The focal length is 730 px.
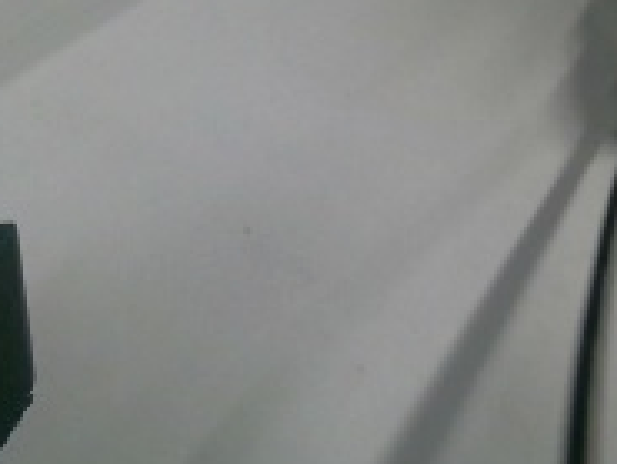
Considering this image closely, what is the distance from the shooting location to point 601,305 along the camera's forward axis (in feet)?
0.536

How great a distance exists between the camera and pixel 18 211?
16.0 centimetres

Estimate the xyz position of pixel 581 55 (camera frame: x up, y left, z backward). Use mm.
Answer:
(53, -82, -214)

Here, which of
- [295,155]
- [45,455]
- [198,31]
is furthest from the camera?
[198,31]

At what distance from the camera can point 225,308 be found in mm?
152

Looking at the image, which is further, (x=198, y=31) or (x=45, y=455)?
(x=198, y=31)

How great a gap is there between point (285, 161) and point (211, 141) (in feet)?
0.062

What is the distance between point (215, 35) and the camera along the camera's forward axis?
0.200 meters

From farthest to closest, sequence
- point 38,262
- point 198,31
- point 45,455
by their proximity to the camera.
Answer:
point 198,31, point 38,262, point 45,455

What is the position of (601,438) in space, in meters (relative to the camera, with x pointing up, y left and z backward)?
(-0.041, -0.058, -0.145)

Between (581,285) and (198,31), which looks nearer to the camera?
(581,285)

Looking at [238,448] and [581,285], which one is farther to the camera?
[581,285]

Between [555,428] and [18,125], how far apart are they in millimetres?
139

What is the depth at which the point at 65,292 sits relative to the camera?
5.91 inches

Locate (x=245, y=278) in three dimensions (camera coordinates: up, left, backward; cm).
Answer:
(-1.0, 1.4, -15.7)

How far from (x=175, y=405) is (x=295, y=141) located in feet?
0.239

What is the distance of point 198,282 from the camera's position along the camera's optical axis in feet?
0.508

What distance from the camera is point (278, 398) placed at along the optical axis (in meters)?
0.142

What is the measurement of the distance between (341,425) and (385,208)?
54 mm

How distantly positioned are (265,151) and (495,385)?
0.076m

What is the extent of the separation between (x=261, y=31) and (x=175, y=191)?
0.062 m

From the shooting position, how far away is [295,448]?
0.137 metres

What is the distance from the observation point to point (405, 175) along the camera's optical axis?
17.9 centimetres
